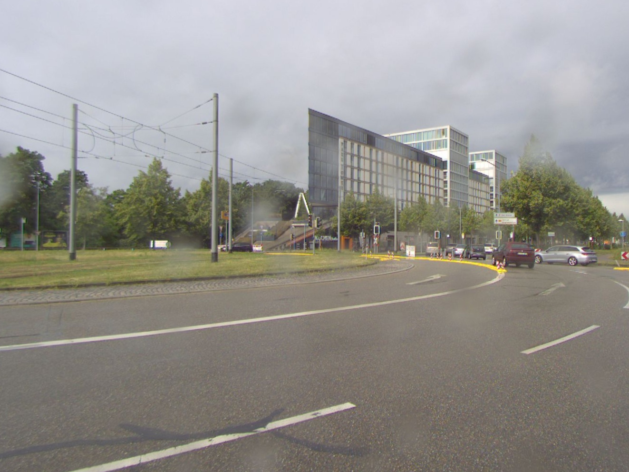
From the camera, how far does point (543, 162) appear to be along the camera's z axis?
183 feet

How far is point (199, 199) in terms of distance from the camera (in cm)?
7103

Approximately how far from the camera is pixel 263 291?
1177 centimetres

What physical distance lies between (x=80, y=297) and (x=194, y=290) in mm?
2444

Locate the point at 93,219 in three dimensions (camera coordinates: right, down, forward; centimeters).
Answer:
(-3088, -231, 6838)

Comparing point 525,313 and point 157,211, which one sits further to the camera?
point 157,211

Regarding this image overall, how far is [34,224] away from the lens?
78.4 m

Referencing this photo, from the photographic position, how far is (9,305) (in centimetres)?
971

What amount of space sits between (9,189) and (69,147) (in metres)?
57.0

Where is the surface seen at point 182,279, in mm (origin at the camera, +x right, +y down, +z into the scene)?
(-3702, 1167, 13640)

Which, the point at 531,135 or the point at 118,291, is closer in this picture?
the point at 118,291

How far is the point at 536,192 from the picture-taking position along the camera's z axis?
54537mm

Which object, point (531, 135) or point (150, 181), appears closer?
point (531, 135)

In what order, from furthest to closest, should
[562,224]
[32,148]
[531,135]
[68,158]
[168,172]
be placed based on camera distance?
[32,148], [168,172], [562,224], [531,135], [68,158]

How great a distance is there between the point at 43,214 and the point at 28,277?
244 feet

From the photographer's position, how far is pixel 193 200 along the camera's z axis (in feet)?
230

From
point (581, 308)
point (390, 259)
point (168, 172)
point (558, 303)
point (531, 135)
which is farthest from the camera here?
point (168, 172)

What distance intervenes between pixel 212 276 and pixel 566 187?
53503mm

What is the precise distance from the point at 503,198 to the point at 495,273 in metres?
37.4

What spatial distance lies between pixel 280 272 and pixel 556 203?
48958 mm

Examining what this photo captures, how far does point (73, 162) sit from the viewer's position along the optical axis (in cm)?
2801

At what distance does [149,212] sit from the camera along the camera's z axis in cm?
6811

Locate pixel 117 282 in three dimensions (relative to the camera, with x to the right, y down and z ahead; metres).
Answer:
(-5.08, 1.16, 12.59)
